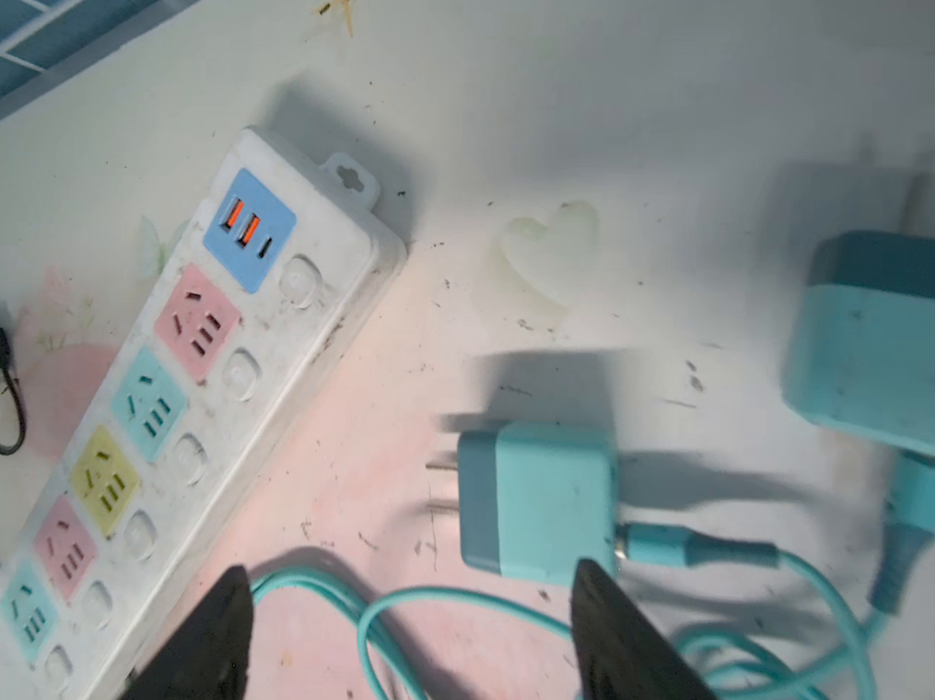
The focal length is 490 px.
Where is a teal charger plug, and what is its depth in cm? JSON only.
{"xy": [536, 473], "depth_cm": 14.5}
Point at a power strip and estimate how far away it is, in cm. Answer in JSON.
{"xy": [283, 266], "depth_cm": 17.8}
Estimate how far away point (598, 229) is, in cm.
16.6
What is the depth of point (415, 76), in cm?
19.7
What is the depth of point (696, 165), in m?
0.154
